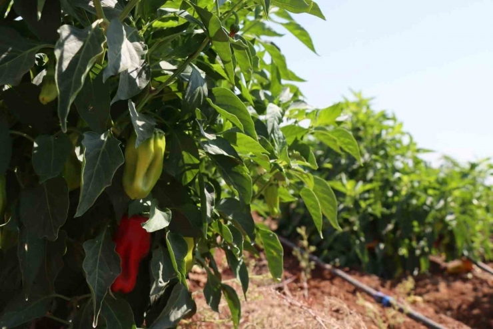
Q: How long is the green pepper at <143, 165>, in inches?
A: 3.5 inches
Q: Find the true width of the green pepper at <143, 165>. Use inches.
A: 1.9 inches
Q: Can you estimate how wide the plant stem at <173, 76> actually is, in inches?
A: 0.2 inches
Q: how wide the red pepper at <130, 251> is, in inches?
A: 1.7 inches
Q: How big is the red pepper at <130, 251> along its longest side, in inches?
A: 4.1 inches
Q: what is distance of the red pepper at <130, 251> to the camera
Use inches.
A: 40.4 inches
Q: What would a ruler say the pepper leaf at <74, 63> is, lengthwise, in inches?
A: 4.5 inches
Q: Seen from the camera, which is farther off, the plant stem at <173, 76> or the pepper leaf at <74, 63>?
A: the plant stem
